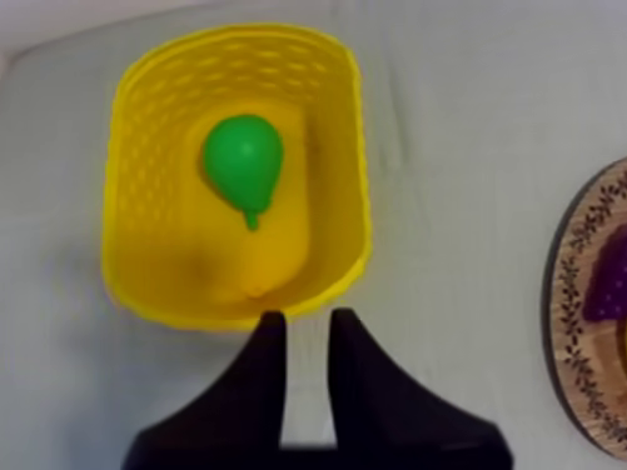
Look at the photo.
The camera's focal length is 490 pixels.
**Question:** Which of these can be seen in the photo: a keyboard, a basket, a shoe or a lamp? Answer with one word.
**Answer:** Basket

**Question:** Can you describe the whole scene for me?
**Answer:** A yellow basket holding a green, pear-shaped object sits on a pale surface. At the right edge, part of a round brown plate or board with a dark leafy pattern is visible, with something purple on it. Two dark gripper fingers reach in from the bottom.

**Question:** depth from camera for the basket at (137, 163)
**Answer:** 37.4 cm

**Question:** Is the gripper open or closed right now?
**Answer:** The gripper is slightly open, with a narrow gap between its two fingertips.

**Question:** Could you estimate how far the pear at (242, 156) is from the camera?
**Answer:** 38.3 cm

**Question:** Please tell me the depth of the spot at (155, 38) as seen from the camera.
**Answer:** 48.6 cm

